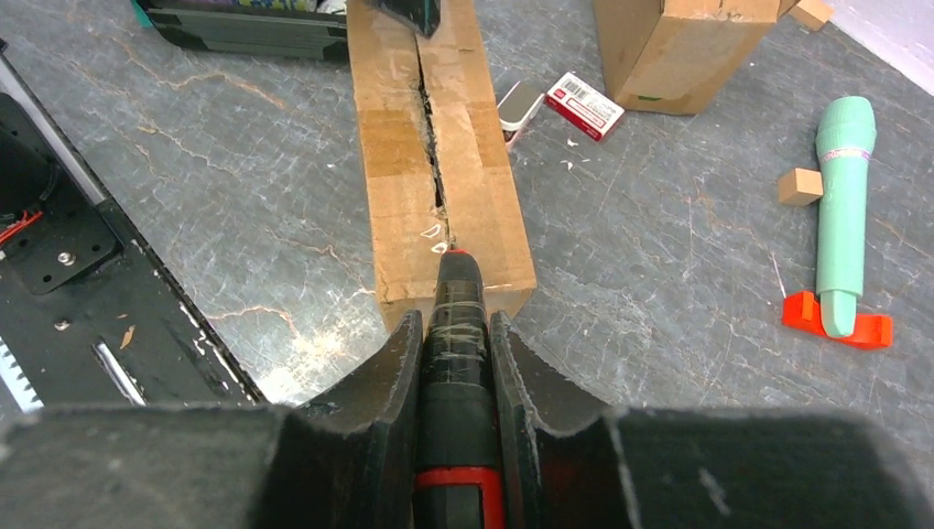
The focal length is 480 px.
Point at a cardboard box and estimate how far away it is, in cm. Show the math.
Location: (442, 197)
Edge pixels: (364, 165), (504, 150)
Span in pixels = √((504 - 364)² + (165 - 150)²) = 141 px
Real span ≈ 7.7 cm
Depth = focal length × real span / span in pixels = 480 × 7.7 / 141 = 26.2 cm
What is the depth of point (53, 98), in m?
0.437
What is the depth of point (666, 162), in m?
0.458
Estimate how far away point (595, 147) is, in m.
0.458
